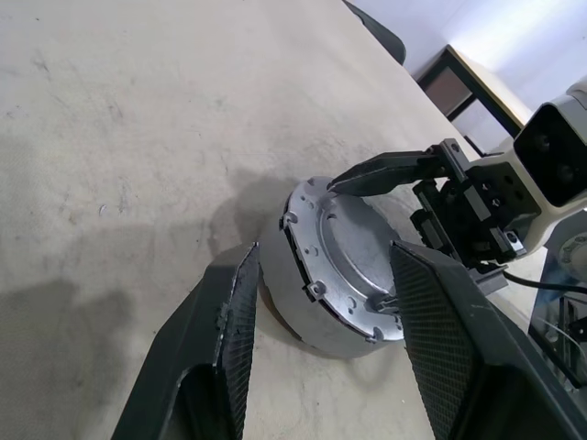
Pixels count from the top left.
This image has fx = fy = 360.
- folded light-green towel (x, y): not in view
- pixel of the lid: (352, 251)
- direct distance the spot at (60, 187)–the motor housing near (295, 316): 110mm
